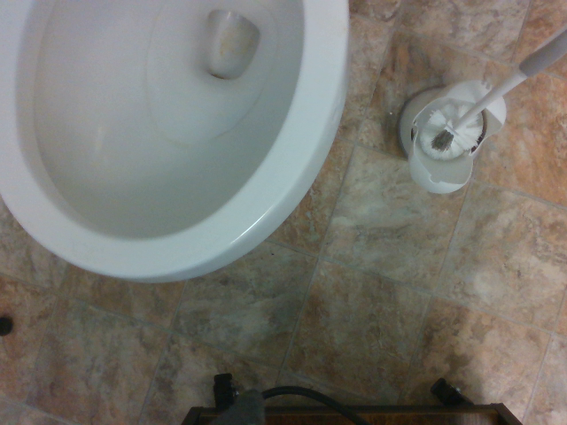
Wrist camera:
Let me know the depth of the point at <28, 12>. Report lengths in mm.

536

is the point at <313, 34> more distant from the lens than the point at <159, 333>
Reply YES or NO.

NO.

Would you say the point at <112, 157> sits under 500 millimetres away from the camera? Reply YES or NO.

NO.

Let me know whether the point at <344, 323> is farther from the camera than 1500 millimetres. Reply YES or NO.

NO.

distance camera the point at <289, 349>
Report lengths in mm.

884

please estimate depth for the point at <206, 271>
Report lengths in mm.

557

